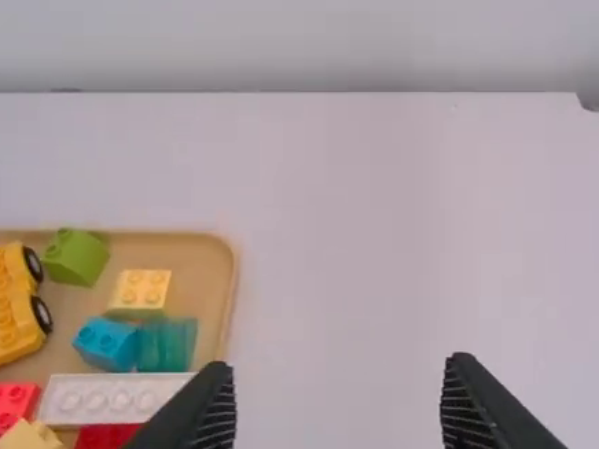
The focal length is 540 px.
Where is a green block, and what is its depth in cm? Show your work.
Location: (74, 256)
Edge pixels: (70, 285), (79, 230)
Span in the image = sqrt((79 - 70)^2 + (285 - 230)^2) = 56 px
Actual span ≈ 4.1 cm
Depth = focal length * actual span / span in the image = 540 * 4.1 / 56 = 39.5 cm
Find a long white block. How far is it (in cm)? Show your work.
Location: (114, 401)
Edge pixels: (115, 373), (115, 424)
Span in the image = 424 - 373 = 51 px
Actual span ≈ 3.1 cm
Depth = focal length * actual span / span in the image = 540 * 3.1 / 51 = 32.8 cm
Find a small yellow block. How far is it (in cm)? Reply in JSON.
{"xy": [139, 293], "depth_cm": 37.2}
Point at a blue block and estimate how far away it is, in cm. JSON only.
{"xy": [105, 343], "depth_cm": 33.8}
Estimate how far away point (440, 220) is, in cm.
43.8
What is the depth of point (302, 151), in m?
0.494
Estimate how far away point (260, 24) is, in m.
0.531
